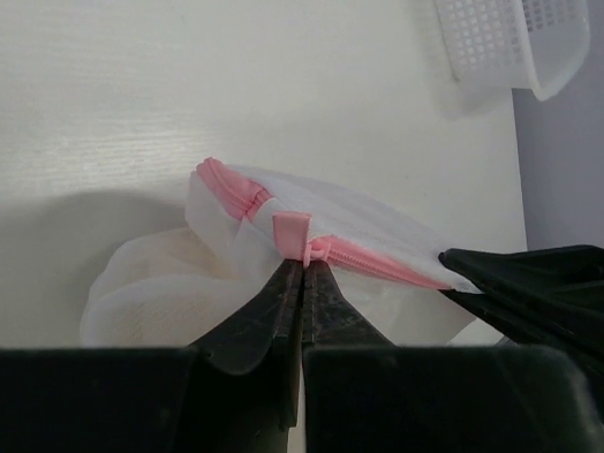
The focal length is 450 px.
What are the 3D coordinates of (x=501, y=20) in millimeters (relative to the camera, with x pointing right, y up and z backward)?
(209, 215, -454)

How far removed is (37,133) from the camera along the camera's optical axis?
236mm

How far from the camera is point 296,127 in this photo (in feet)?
1.190

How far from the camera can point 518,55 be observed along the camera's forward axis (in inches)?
18.05

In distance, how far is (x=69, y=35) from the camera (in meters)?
0.246

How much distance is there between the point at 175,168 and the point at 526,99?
25.09 inches

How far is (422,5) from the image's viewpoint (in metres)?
0.496

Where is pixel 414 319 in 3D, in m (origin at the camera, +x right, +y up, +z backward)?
(0.048, -0.040, -0.190)

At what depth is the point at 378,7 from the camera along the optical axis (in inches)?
17.30

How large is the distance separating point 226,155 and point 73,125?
10.0 cm

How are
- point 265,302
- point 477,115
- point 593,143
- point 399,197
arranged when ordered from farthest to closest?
point 593,143 > point 477,115 > point 399,197 > point 265,302

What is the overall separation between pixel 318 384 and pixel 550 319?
15.2cm

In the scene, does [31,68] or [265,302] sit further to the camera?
[31,68]

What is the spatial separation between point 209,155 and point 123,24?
0.092 m

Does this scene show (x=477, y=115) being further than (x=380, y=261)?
Yes

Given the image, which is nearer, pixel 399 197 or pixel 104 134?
pixel 104 134

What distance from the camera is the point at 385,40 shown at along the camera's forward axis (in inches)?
17.66

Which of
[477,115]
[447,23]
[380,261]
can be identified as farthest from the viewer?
[477,115]

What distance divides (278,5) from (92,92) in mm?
168

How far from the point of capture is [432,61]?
51.2cm

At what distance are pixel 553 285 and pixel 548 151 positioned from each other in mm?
624

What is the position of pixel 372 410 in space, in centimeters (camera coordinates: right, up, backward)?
(0.5, -1.3, -3.1)

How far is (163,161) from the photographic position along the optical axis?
0.931 feet
